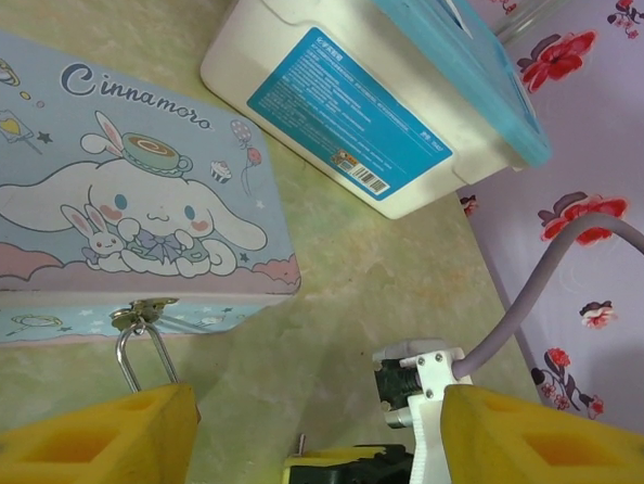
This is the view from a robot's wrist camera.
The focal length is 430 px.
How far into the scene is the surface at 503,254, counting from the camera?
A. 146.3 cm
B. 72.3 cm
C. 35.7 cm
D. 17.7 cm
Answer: B. 72.3 cm
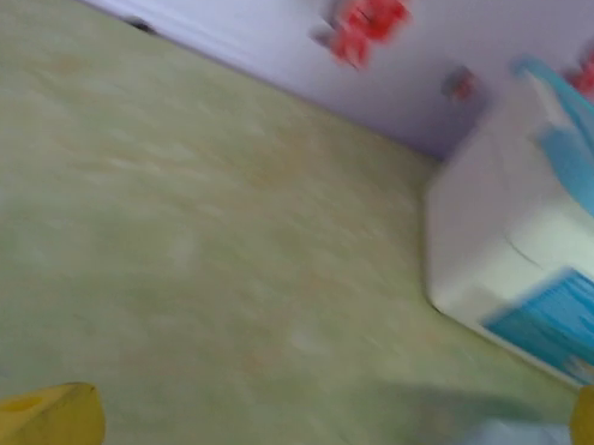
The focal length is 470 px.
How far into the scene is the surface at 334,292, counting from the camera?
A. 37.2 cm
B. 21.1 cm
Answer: A. 37.2 cm
